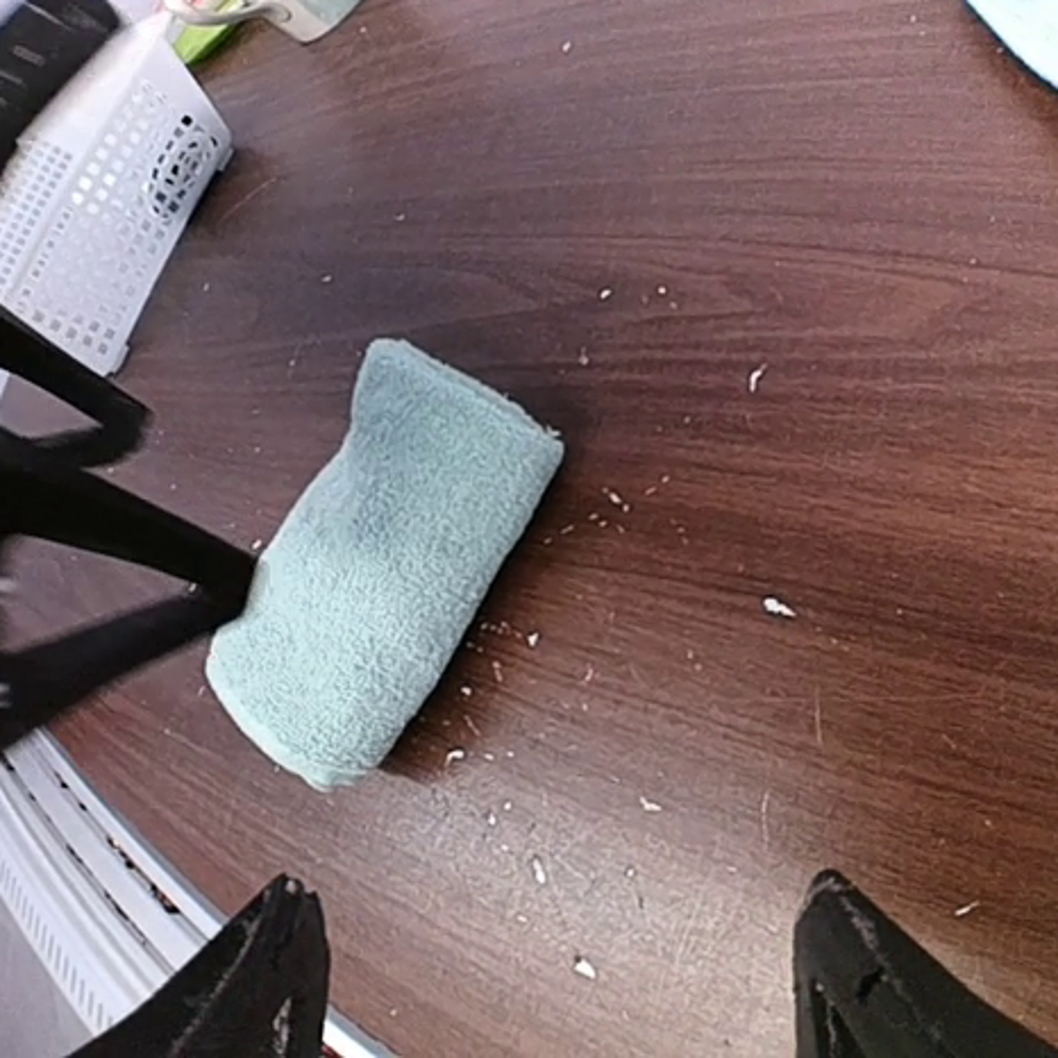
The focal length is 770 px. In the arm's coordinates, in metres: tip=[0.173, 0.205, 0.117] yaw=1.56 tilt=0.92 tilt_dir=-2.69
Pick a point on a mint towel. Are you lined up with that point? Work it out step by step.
Mint towel: at (378, 571)
Where the gripper would land if lowered vertically: (773, 853)
Gap right in the picture ≈ -0.098 m
Gap up in the picture ≈ 0.083 m
Picture right, in the arm's axes = (cos(yaw), sin(yaw)) = (cos(1.56), sin(1.56)) = (0.011, 1.000)
Picture up, in the arm's axes = (-sin(yaw), cos(yaw)) = (-1.000, 0.011)
Move = gap right · picture right + gap up · picture up = -0.098 · (0.011, 1.000) + 0.083 · (-1.000, 0.011) = (-0.084, -0.097) m
New position = tip + move = (0.173, 0.205) + (-0.084, -0.097) = (0.089, 0.108) m
Length of the move = √((-0.084)² + (-0.097)²) = 0.128 m
Lined up (within 0.02 m)? 0.128 ≥ 0.02, so no
